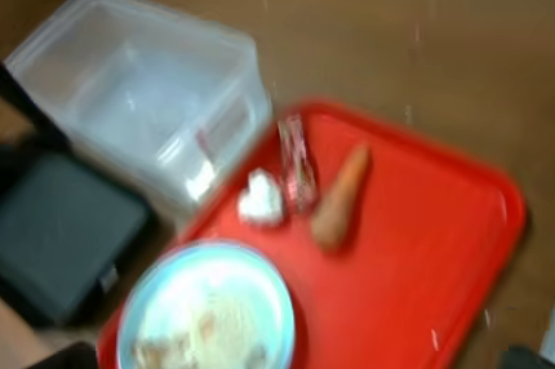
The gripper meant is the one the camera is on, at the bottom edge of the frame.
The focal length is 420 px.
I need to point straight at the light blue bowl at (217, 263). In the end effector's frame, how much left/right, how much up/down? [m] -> Left: 0.090 m; down: 0.172 m.
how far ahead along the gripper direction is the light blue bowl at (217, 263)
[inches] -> 12.6 in.
